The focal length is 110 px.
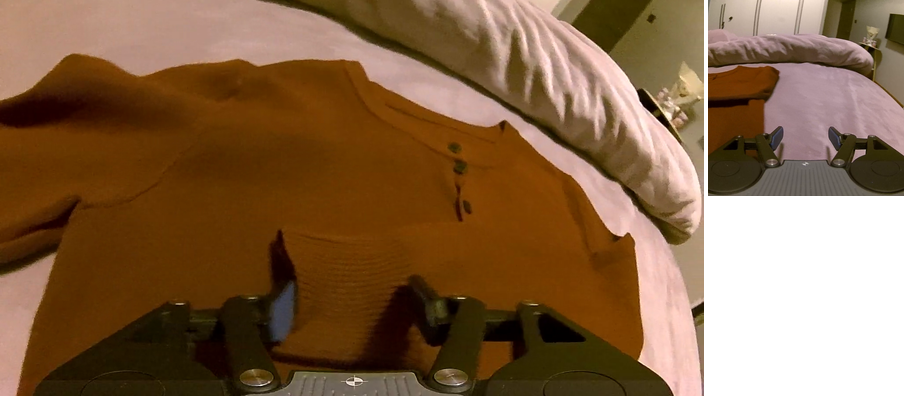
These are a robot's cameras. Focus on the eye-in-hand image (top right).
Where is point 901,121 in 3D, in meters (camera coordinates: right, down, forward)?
(0.286, 0.066, 0.242)

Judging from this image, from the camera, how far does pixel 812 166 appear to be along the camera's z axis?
52mm

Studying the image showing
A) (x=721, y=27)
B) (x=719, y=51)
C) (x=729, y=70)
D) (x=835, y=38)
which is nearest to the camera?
(x=729, y=70)

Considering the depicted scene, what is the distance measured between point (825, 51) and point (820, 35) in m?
0.400

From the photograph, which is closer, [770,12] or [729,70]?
[729,70]

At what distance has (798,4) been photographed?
1596mm

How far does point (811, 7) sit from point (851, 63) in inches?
75.07

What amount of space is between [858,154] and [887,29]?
2.267m

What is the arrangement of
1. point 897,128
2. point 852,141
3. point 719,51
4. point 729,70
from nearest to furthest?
point 852,141
point 897,128
point 729,70
point 719,51

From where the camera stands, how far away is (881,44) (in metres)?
1.656

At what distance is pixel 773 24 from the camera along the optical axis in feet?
5.776

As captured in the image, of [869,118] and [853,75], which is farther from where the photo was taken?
[853,75]

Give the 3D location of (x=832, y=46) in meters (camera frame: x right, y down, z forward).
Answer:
(0.136, -0.271, 0.533)

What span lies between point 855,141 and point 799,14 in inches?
91.07

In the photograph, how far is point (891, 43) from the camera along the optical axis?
55.90 inches

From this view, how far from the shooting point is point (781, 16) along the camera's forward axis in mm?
1691

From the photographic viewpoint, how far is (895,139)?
0.183 meters

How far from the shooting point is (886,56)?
1.577 m

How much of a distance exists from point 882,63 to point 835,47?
1.778m

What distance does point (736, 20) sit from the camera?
151.2cm

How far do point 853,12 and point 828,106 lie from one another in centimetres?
357.8

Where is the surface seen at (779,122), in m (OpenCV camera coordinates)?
(-0.051, 0.045, 0.206)
